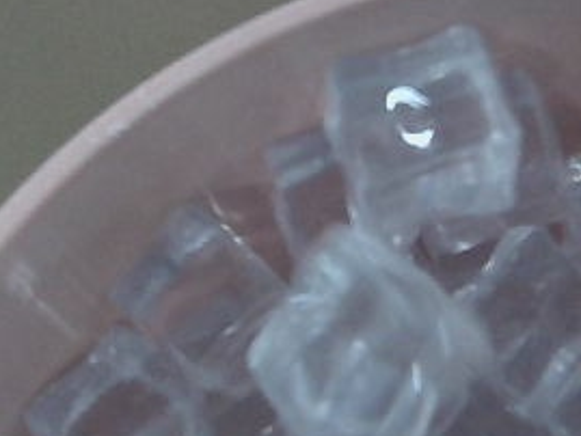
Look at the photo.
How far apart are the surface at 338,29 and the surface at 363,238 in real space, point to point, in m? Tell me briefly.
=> As the crow flies, the surface at 338,29 to the surface at 363,238 is 0.036 meters.
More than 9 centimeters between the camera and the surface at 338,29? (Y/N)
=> Y
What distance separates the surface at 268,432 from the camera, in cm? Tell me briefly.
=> In camera coordinates, the surface at 268,432 has a depth of 16.2 centimeters.
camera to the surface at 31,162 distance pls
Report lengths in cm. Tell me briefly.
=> The distance from the camera to the surface at 31,162 is 22.2 centimeters.
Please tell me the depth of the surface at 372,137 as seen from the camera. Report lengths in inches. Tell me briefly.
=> From the lens, the surface at 372,137 is about 5.9 inches away.
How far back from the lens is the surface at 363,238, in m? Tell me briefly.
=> In camera coordinates, the surface at 363,238 has a depth of 0.153 meters.
